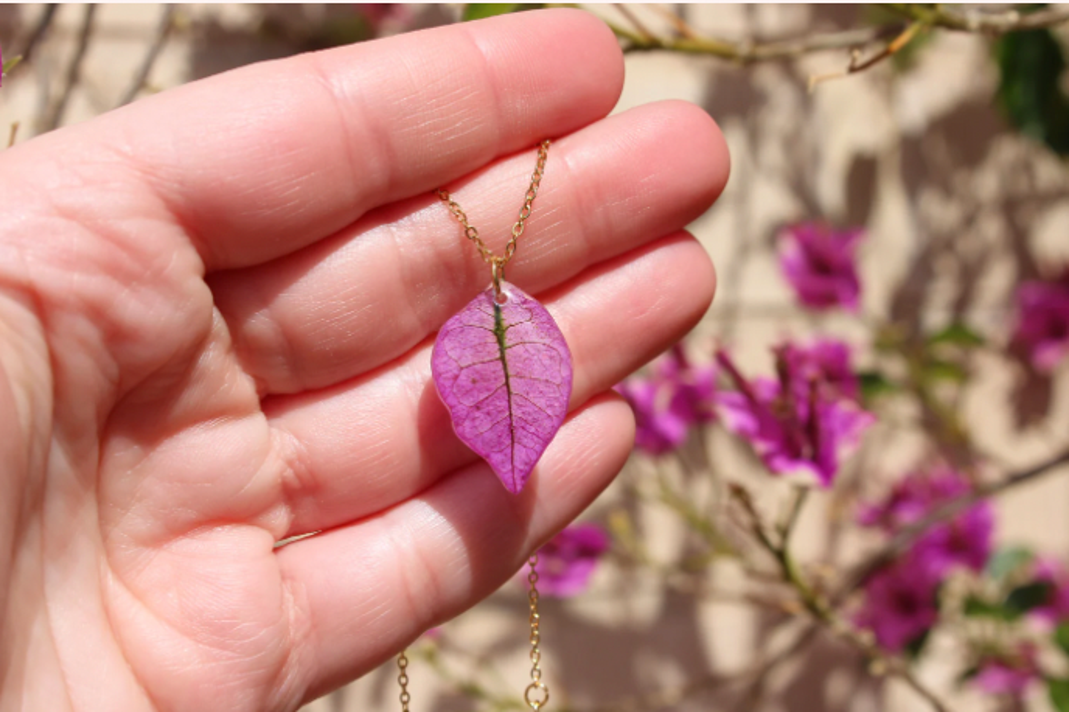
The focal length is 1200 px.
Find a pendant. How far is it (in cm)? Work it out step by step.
Location: (504, 380)
Endpoints: (496, 275), (518, 493)
Apparent span = sqrt((518 - 496)^2 + (493 - 275)^2) = 219 px
Actual span: about 3.3 cm
Distance = focal length * actual span / apparent span = 1200 * 3.3 / 219 = 18.1 cm
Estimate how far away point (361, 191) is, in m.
0.175
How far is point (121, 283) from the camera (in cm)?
16.1
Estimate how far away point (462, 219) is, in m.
0.183
